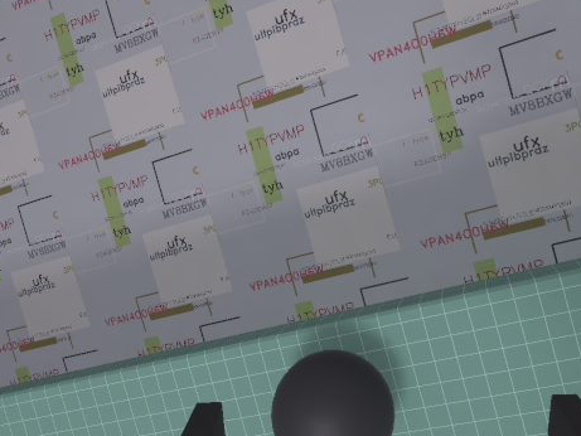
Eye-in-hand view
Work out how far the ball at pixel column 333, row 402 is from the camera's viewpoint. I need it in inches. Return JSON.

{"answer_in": 10.4}

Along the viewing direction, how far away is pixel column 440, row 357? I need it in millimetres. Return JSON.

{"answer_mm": 305}

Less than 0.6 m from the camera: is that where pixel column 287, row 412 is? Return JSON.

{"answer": true}

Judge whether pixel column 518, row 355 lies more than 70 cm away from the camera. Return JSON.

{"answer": false}

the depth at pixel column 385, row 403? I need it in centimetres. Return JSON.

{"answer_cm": 27.4}

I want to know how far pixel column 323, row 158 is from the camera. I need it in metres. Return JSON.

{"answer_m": 0.958}

